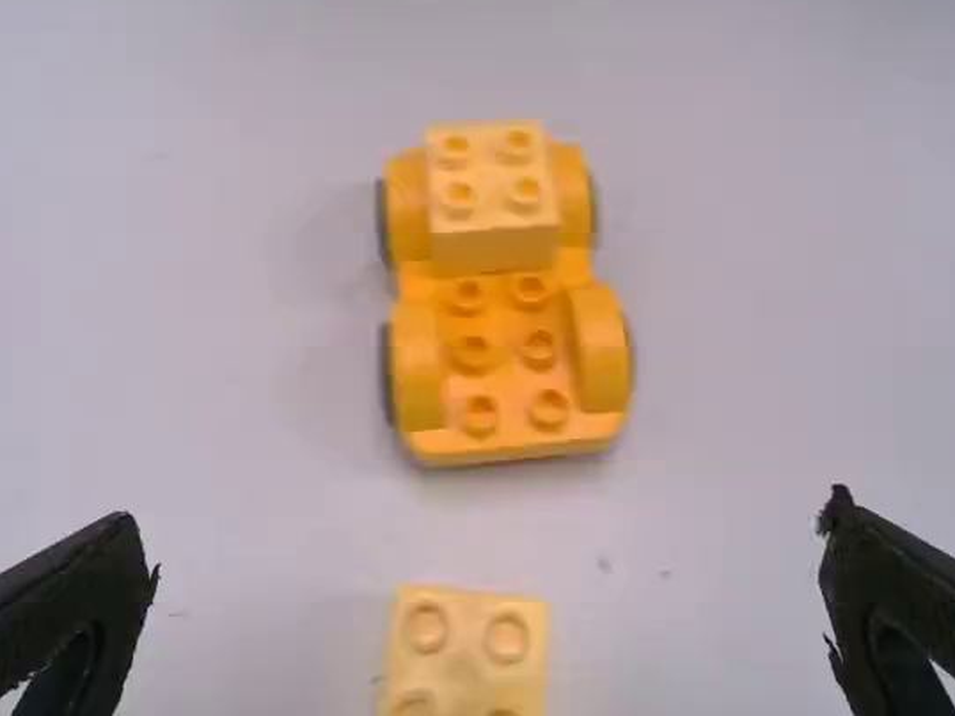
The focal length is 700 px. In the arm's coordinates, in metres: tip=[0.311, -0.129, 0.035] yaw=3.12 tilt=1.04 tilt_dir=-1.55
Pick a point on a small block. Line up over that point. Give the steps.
Small block: at (467, 654)
Going straight down, the gripper lands at: (505, 608)
Gap right in the image: about -0.008 m
Gap up in the image: about -0.008 m
Image right, in the arm's axes = (cos(yaw), sin(yaw)) = (cos(3.12), sin(3.12)) = (-1.000, 0.022)
Image up, in the arm's axes = (-sin(yaw), cos(yaw)) = (-0.022, -1.000)
Move = gap right * image right + gap up * image up = -0.008 * (-1.000, 0.022) + (-0.008) * (-0.022, -1.000) = (0.008, 0.008) m
Target = tip + move = (0.311, -0.129) + (0.008, 0.008) = (0.319, -0.121) m
Length of the move = sqrt(0.008^2 + 0.008^2) = 0.011 m
Already lined up (within 0.02 m)? 0.011 < 0.02, so yes
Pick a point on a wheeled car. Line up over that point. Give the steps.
Wheeled car: at (503, 292)
Going straight down, the gripper lands at: (505, 608)
Gap right in the image: about 0.001 m
Gap up in the image: about 0.075 m
Image right, in the arm's axes = (cos(yaw), sin(yaw)) = (cos(3.12), sin(3.12)) = (-1.000, 0.022)
Image up, in the arm's axes = (-sin(yaw), cos(yaw)) = (-0.022, -1.000)
Move = gap right * image right + gap up * image up = 0.001 * (-1.000, 0.022) + 0.075 * (-0.022, -1.000) = (-0.003, -0.075) m
Target = tip + move = (0.311, -0.129) + (-0.003, -0.075) = (0.308, -0.204) m
Length of the move = sqrt((-0.003)^2 + (-0.075)^2) = 0.075 m
Already lined up (within 0.02 m)? 0.075 >= 0.02, so no
